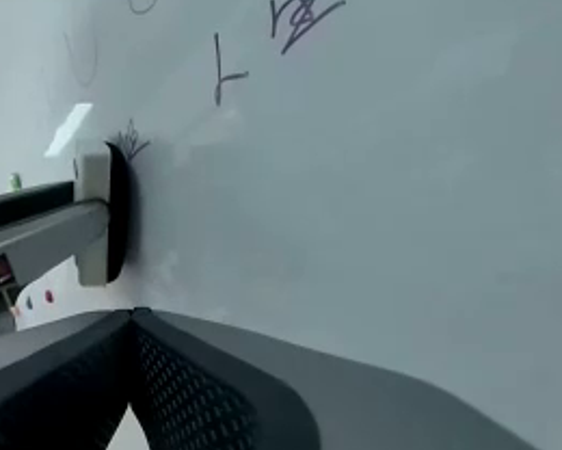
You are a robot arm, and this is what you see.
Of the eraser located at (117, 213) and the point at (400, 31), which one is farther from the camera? eraser located at (117, 213)
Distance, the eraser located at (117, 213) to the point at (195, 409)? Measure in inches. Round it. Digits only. 8
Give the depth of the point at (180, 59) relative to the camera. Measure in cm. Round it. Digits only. 17
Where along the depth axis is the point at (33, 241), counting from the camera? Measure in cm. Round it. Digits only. 17
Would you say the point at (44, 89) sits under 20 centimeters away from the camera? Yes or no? No
